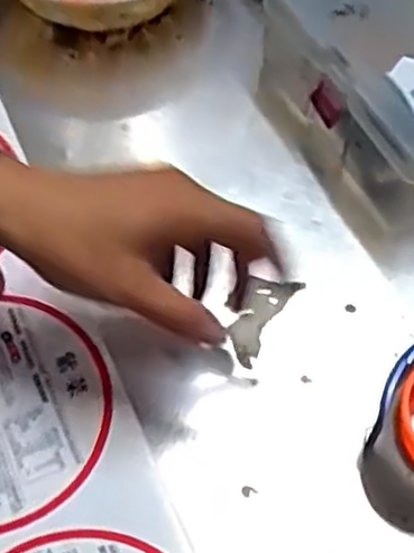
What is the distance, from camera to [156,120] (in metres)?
0.641

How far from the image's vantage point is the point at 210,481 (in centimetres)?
47.5

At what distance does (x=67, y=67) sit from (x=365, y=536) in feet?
1.398

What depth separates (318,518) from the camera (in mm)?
467

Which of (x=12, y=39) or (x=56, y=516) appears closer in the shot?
(x=56, y=516)

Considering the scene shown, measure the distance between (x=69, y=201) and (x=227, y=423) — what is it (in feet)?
0.564

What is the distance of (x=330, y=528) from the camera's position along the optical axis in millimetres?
465

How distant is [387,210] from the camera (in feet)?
1.890

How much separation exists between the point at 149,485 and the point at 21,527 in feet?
0.241

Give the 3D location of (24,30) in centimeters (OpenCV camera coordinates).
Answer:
(-14.3, -19.2, 68.1)

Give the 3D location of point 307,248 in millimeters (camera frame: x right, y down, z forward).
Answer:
(69, -19, 563)

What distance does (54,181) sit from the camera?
1.359 ft

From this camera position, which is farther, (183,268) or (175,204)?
(183,268)

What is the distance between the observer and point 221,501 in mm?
469

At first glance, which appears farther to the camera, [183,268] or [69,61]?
[69,61]

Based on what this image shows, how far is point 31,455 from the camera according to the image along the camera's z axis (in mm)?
474

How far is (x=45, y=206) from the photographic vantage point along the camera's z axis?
0.401m

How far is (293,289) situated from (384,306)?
0.198 ft

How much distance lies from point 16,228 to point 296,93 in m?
0.272

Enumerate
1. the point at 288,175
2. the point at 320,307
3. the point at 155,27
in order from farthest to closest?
the point at 155,27
the point at 288,175
the point at 320,307

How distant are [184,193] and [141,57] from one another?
0.907ft

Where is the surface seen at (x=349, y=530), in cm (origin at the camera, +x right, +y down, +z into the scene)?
(8.2, 14.6, 46.6)

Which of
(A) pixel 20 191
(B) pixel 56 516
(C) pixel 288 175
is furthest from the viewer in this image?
(C) pixel 288 175
